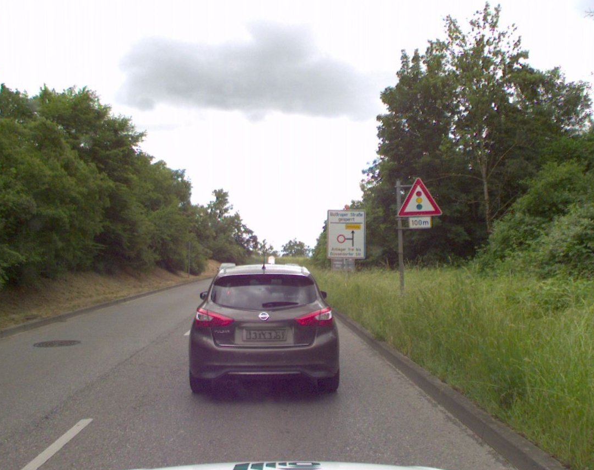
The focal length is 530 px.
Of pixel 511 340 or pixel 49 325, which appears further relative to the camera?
pixel 49 325

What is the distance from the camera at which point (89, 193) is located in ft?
56.2

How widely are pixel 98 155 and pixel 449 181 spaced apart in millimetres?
18703

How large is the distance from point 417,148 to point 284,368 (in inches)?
1227

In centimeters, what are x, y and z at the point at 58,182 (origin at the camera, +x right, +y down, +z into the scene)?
(-703, -149, 1535)

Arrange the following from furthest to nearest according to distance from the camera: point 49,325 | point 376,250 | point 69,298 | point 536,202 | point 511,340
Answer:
1. point 376,250
2. point 536,202
3. point 69,298
4. point 49,325
5. point 511,340

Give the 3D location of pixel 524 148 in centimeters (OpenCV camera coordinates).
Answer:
(1367, -506, 3342)

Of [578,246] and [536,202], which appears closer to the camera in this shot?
[578,246]

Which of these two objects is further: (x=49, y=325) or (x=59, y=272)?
(x=59, y=272)

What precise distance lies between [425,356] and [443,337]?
0.45 meters

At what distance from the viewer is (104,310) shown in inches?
637

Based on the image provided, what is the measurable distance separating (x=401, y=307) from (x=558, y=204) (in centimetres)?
1623

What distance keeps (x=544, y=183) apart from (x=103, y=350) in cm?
1903

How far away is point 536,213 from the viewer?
22.9 metres

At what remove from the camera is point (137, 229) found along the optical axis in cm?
2748

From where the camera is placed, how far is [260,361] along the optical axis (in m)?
5.75

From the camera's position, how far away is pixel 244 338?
583 cm

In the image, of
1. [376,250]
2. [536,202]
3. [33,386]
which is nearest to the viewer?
[33,386]

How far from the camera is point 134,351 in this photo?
918cm

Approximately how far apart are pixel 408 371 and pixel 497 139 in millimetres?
25775

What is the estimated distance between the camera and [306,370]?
5.73 m

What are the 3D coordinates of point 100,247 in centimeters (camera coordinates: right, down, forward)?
(-944, 65, 2501)

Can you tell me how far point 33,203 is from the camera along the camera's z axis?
45.2ft
